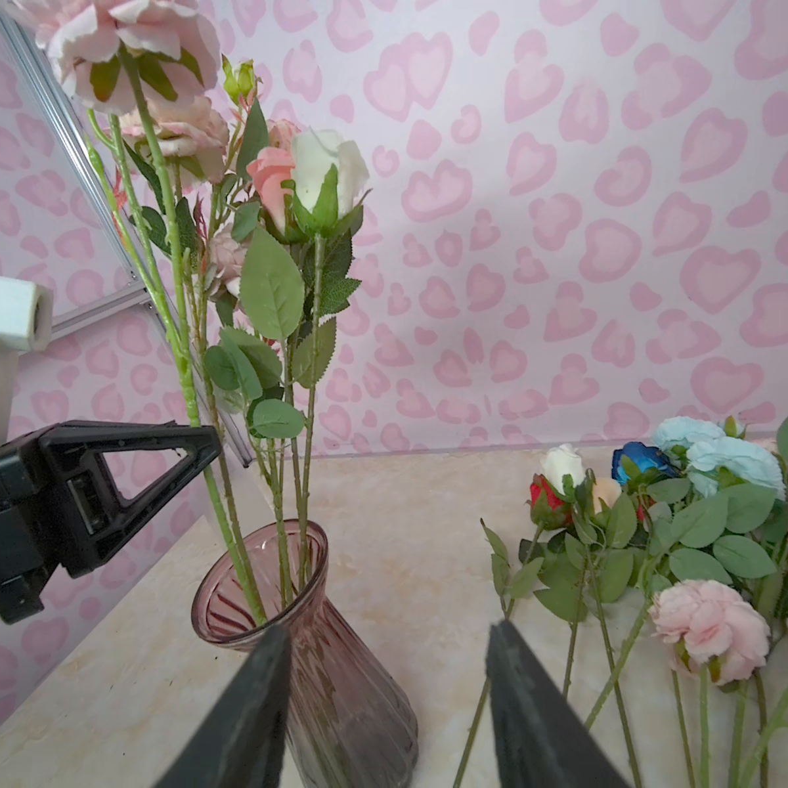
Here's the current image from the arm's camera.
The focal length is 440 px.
(1) Which should a helper touch first if told to work through the objects from right to left in this photo, the pale pink bloom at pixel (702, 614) or the vase? Answer in JSON.
Solution: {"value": "the pale pink bloom"}
(2) If the pale pink bloom and the vase traded places, would the vase end up to the left or right of the pale pink bloom? Answer in JSON.
Solution: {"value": "right"}
